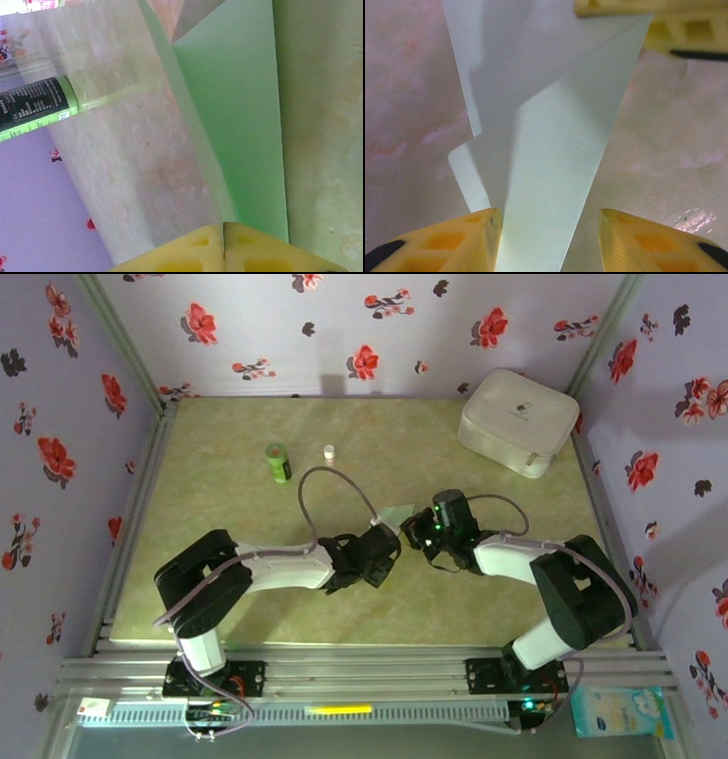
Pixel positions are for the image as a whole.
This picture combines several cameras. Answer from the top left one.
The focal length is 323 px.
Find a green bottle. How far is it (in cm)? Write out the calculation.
Location: (20, 112)
Opposite edges: (11, 89), (27, 132)
Span in pixels = sqrt((27 - 11)^2 + (132 - 89)^2) = 46 px
Physical span: about 4.8 cm
Distance = focal length * physical span / span in pixels = 323 * 4.8 / 46 = 33.7 cm
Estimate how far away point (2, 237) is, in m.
0.626
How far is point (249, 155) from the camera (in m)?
0.140
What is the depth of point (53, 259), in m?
0.645
